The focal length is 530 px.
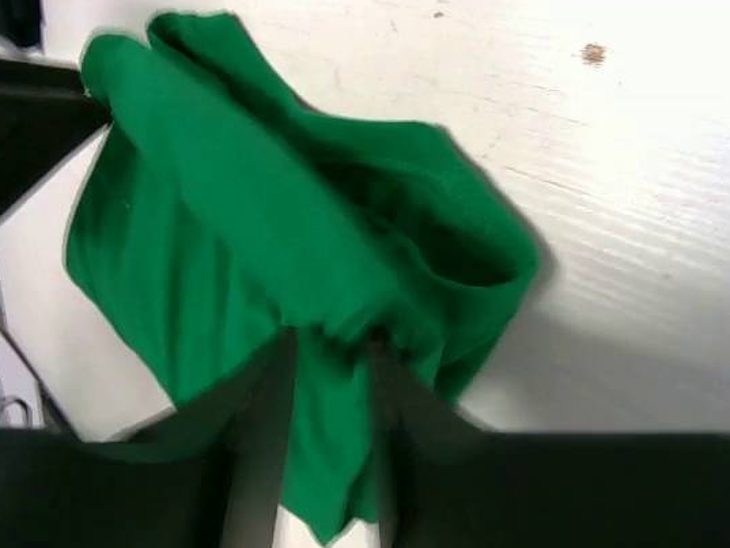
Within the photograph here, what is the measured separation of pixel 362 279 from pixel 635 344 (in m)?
0.085

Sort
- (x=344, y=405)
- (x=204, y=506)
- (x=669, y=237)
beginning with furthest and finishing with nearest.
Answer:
(x=344, y=405) > (x=669, y=237) > (x=204, y=506)

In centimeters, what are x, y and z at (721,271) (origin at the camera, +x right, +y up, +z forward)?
(9.5, 0.1, 14.2)

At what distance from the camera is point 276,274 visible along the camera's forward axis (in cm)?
19.1

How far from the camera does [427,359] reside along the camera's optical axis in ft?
0.563

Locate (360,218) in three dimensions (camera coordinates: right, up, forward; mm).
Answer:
(-2, 20, 190)

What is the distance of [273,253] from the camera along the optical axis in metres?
0.191

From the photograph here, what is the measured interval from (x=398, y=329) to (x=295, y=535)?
0.723 ft

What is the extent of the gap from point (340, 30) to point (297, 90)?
3.5cm

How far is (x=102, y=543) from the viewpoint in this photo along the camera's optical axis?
0.141 feet

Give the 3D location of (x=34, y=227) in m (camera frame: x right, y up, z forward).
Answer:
(-0.350, 0.049, 0.551)

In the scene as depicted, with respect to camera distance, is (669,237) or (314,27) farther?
(314,27)

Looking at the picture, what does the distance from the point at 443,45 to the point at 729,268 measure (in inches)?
4.36

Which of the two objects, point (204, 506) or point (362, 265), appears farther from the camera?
point (362, 265)

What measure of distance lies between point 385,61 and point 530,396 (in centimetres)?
13.4

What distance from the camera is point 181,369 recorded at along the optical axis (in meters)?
0.282

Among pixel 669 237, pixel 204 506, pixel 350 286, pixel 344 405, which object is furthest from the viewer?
pixel 344 405

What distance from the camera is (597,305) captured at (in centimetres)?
16.7

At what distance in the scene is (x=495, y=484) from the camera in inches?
1.36

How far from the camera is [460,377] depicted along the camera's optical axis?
19.4 centimetres

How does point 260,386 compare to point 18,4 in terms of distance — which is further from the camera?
point 18,4

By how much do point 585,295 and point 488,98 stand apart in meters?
0.071

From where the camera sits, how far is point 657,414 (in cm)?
16.2
